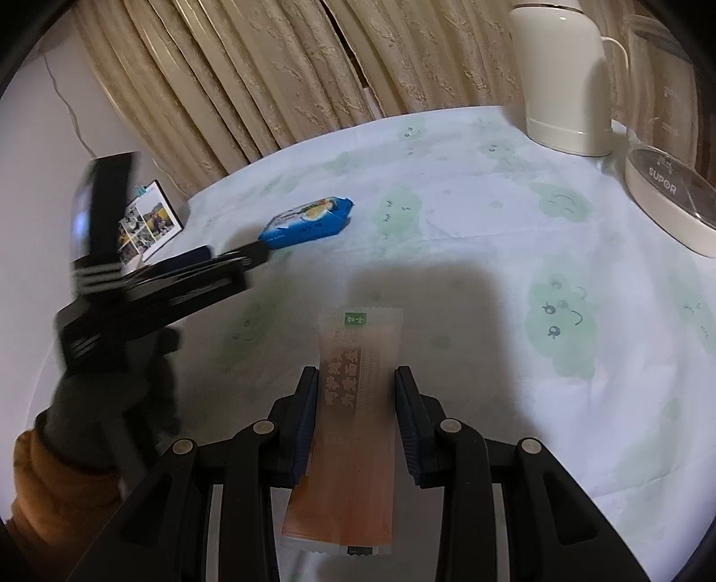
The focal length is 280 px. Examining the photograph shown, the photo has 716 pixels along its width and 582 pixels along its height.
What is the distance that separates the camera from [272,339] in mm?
192

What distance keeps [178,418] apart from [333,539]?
17.3 centimetres

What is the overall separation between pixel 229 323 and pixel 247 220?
0.199 metres

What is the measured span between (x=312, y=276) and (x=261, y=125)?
2.782 feet

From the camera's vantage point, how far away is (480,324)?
140mm

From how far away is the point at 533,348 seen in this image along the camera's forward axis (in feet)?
0.391

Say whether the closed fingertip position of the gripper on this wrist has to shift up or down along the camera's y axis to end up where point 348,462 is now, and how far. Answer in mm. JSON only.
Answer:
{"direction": "down", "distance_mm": 25}

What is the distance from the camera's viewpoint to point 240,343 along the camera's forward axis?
20.4 cm

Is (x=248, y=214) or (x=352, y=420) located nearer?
(x=352, y=420)

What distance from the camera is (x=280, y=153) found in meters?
0.443

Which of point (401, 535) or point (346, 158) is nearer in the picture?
point (401, 535)

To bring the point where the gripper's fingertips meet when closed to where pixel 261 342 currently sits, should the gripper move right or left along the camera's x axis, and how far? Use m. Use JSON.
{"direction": "left", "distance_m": 0.072}

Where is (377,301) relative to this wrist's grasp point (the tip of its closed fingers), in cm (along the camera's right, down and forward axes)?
(1.2, -3.8, 4.9)

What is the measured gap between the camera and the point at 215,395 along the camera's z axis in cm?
17.7

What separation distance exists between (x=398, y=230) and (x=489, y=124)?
10.58 inches

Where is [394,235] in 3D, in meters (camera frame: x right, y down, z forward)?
(0.031, -0.055, 0.217)

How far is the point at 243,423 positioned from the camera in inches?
6.08

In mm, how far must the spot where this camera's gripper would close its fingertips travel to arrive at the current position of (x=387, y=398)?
23

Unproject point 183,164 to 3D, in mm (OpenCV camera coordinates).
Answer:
(-817, -659, 986)

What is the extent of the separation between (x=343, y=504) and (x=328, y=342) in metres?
0.073

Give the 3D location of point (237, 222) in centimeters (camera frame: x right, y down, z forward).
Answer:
(-18.0, -12.3, 37.8)

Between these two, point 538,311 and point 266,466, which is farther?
point 538,311

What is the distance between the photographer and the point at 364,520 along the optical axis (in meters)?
0.075

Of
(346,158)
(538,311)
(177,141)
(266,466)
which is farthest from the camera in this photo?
(177,141)

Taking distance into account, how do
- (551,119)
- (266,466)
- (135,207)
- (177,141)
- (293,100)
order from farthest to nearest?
(177,141), (293,100), (135,207), (551,119), (266,466)

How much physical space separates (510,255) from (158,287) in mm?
210

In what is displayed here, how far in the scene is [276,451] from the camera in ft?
0.227
